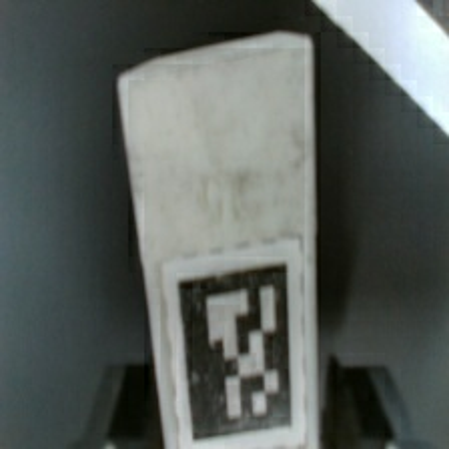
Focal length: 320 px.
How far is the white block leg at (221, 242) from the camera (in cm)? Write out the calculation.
Real span ≈ 3.4 cm
Endpoints: (139, 243), (315, 241)
Span in the image = √((315 − 139)² + (243 − 241)²) = 176 px
Distance from the camera = focal length × real span ÷ span in the image = 320 × 3.4 ÷ 176 = 6.2 cm
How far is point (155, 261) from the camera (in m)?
0.062
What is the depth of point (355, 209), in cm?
8.8
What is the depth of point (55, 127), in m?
0.084
